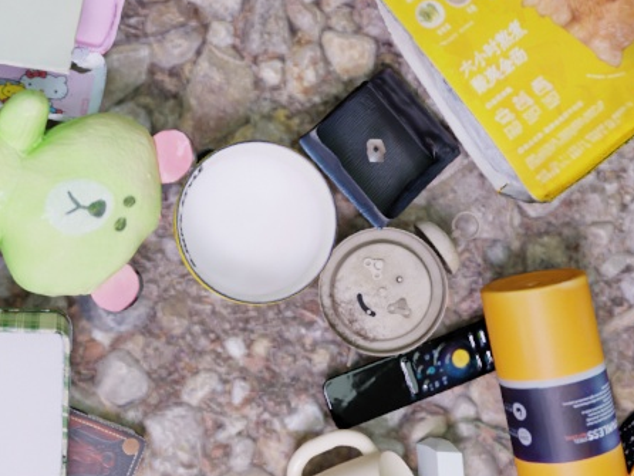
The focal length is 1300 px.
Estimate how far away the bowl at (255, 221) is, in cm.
95.0
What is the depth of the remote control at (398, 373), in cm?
97.7
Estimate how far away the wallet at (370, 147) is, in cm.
95.6
